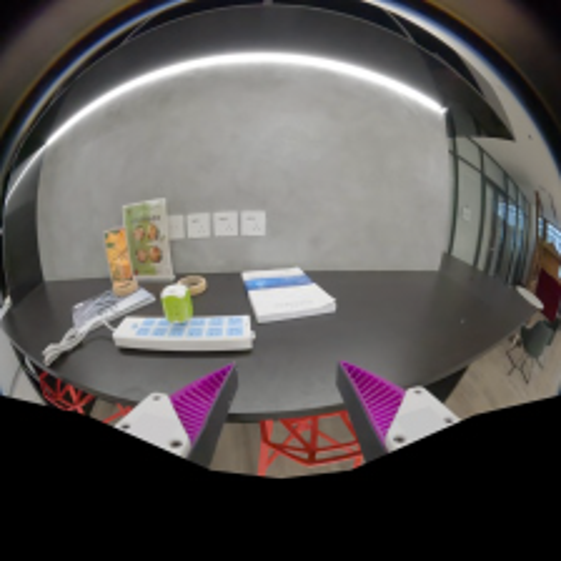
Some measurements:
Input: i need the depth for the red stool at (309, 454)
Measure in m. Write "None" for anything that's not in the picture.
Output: approx. 0.421 m
